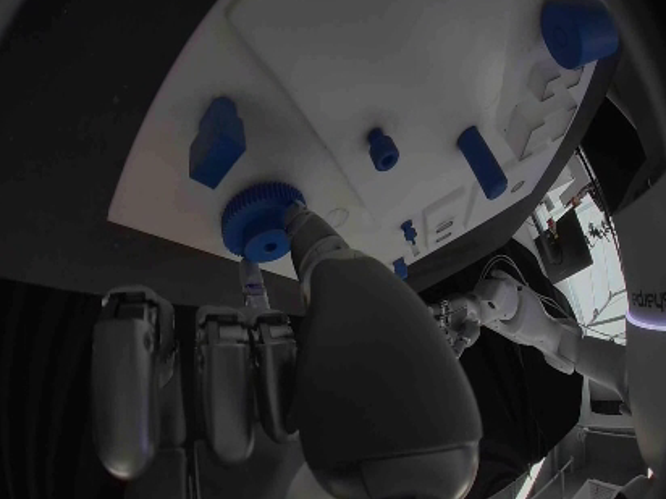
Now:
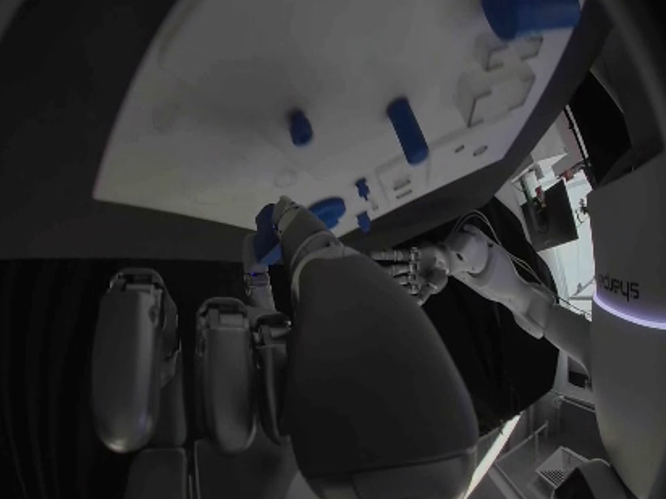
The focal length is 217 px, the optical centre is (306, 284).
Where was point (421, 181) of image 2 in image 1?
[461, 222]
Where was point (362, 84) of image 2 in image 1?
[443, 108]
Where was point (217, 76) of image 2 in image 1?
[299, 62]
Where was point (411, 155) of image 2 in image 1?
[489, 189]
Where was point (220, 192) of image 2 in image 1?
hidden
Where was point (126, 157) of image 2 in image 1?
[156, 167]
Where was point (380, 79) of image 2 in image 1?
[459, 105]
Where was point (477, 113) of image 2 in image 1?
[529, 146]
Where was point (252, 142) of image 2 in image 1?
[311, 169]
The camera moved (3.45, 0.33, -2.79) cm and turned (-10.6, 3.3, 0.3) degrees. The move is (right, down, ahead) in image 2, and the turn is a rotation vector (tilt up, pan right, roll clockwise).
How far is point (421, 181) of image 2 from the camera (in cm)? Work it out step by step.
Match in image 1: (461, 222)
Lens distortion: too large to triangulate
Depth: about 28.2 cm
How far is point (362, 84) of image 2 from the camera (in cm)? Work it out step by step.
Match in image 1: (443, 108)
Lens distortion: too large to triangulate
Depth: about 10.3 cm
